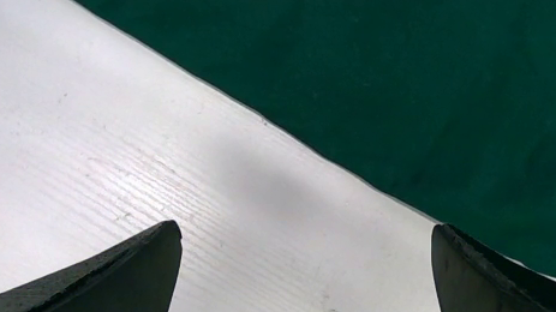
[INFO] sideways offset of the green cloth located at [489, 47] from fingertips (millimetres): right: 99
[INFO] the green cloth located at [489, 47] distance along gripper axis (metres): 0.15
